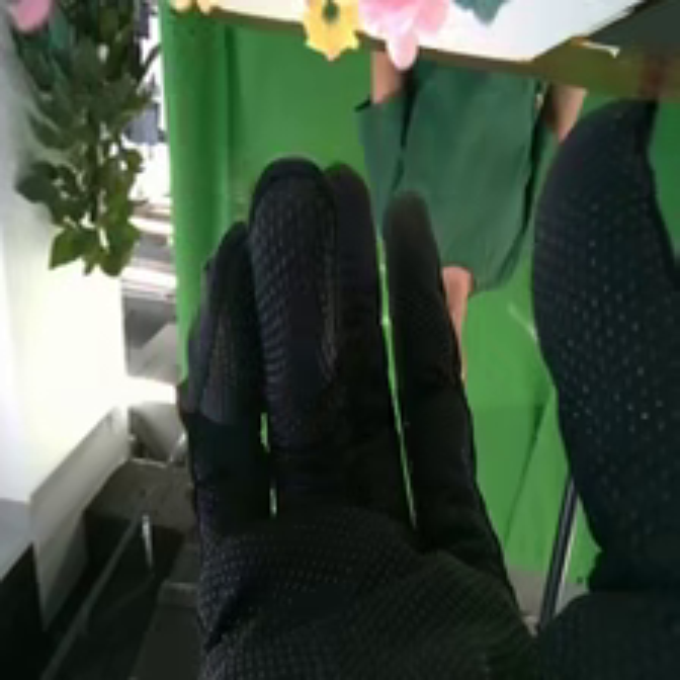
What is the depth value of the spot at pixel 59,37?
approx. 2.153 m
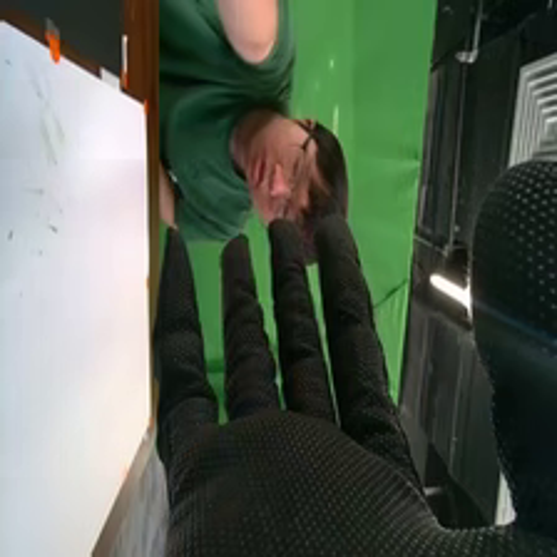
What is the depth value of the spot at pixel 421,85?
approx. 1.410 m
